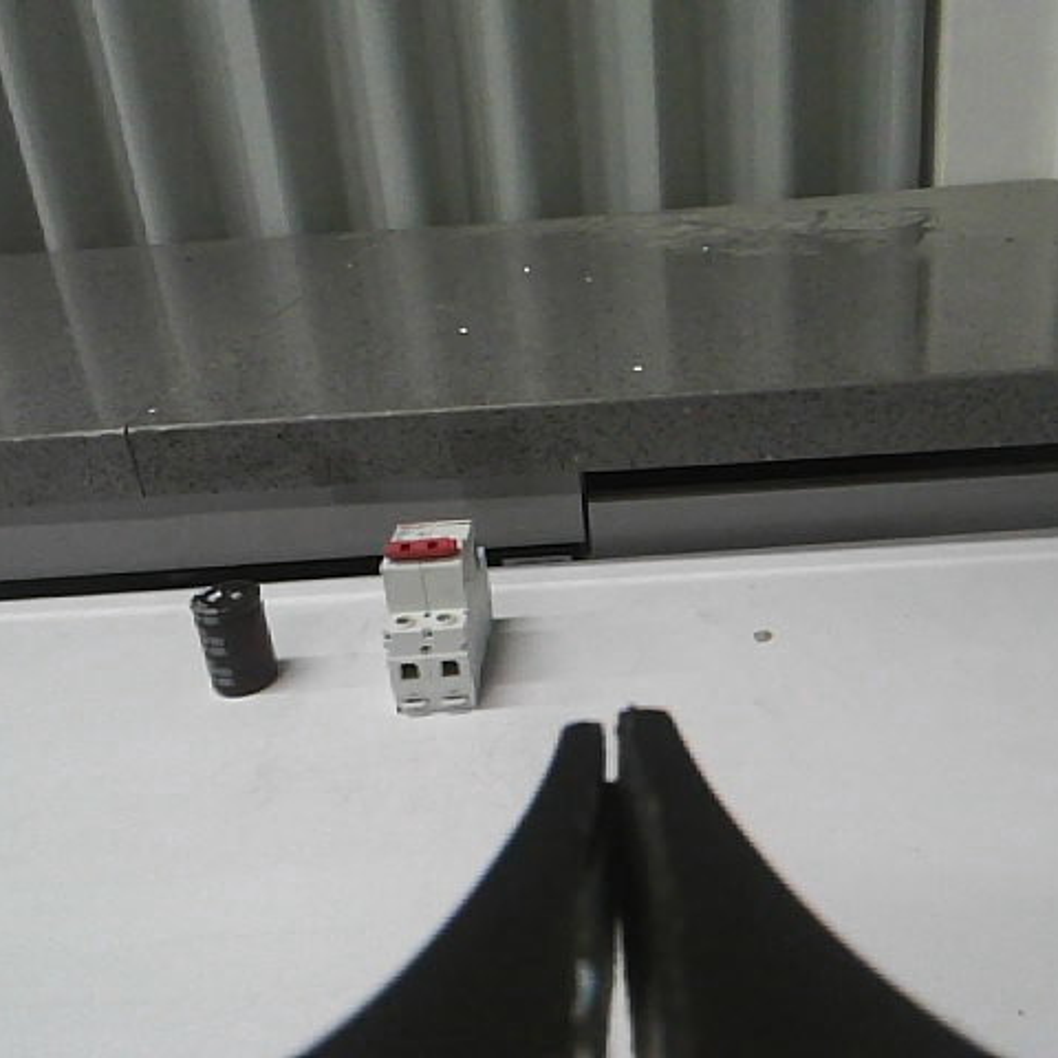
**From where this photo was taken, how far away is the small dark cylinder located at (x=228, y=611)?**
48.1 cm

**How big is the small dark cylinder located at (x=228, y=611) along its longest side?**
5.0 cm

